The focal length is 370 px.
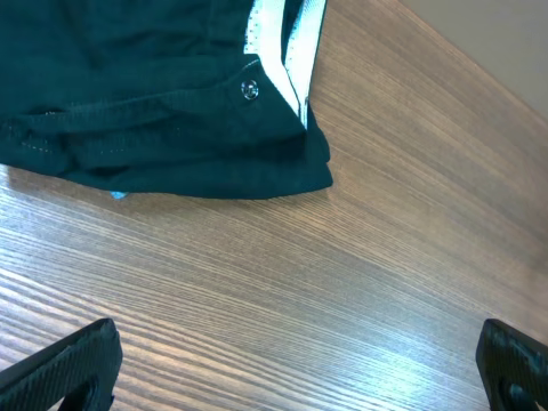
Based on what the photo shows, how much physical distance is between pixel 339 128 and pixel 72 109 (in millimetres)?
265

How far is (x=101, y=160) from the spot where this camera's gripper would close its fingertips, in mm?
203

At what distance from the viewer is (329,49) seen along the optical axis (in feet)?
1.42

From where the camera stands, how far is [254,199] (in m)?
0.33

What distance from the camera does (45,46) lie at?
24.1 centimetres

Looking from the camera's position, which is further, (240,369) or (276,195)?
(276,195)

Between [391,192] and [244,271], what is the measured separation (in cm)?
19.7

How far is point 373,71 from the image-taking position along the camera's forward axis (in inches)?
17.89

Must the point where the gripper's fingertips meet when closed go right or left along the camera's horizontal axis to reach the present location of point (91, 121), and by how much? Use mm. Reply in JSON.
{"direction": "left", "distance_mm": 117}

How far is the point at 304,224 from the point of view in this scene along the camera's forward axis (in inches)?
14.26

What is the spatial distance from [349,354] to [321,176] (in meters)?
0.17

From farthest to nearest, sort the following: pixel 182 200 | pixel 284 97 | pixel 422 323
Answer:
pixel 422 323 > pixel 182 200 > pixel 284 97

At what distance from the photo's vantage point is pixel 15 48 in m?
0.23

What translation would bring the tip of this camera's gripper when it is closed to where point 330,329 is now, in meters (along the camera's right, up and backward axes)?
(0.047, -0.083, -0.251)

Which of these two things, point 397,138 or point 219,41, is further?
point 397,138

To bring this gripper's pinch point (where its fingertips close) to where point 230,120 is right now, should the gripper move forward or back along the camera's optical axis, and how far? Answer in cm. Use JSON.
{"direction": "forward", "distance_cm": 17.8}

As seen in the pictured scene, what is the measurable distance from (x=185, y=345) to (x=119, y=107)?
0.594 feet

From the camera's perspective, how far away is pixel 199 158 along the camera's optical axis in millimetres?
284

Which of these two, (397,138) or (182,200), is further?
(397,138)

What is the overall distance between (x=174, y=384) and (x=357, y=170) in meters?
0.27

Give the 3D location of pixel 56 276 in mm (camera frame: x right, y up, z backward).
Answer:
(-153, -50, -272)

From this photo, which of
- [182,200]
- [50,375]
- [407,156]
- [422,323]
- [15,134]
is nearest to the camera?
[50,375]

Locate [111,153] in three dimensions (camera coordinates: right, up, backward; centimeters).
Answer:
(-10.4, 3.4, -24.7)

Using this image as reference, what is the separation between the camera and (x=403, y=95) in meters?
0.47

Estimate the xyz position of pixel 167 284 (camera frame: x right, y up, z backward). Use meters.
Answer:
(-0.084, -0.063, -0.299)

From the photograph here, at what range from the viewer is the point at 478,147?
1.660 ft

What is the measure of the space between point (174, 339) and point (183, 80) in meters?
0.19
